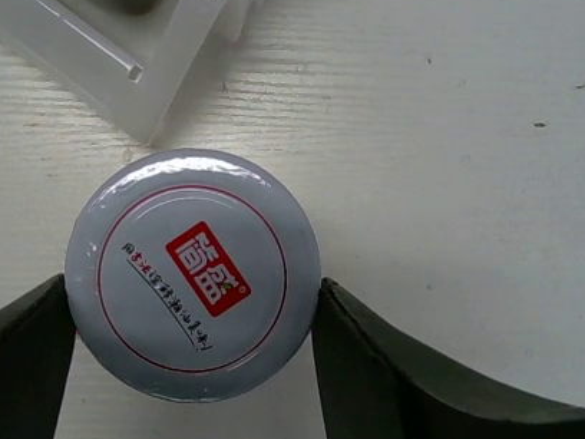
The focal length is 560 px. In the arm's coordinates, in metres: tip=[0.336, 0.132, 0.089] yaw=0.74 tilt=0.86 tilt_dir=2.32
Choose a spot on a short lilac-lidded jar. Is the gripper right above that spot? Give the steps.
Short lilac-lidded jar: at (191, 274)
Spot straight below the gripper: (194, 290)
Gap right in the picture ≈ 0.000 m
Gap up in the picture ≈ 0.006 m
Picture right, in the arm's axes = (cos(yaw), sin(yaw)) = (cos(0.74), sin(0.74)) = (0.738, 0.674)
Picture up, in the arm's axes = (-sin(yaw), cos(yaw)) = (-0.674, 0.738)
Move = gap right × picture right + gap up × picture up = 0.000 × (0.738, 0.674) + 0.006 × (-0.674, 0.738) = (-0.004, 0.004) m
New position = tip + move = (0.336, 0.132) + (-0.004, 0.004) = (0.332, 0.136) m
Distance to move = √((-0.004)² + 0.004²) = 0.006 m
Lined up (within 0.02 m)? 0.006 < 0.02, so yes
